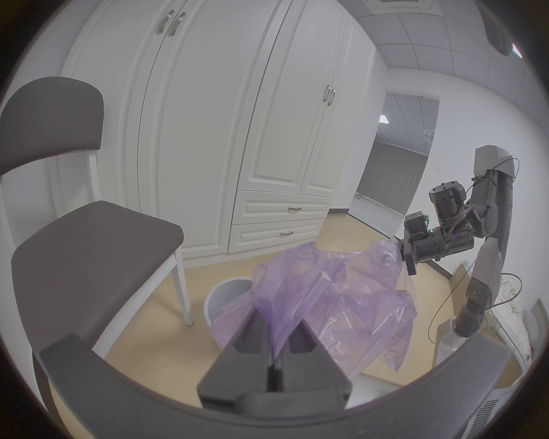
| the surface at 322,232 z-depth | 1.586 meters. |
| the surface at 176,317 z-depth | 0.458 meters. |
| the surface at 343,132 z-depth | 0.840 meters. |
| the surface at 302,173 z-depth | 0.823 meters. |
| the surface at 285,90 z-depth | 0.522 meters. |
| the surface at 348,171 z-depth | 2.113 meters. |
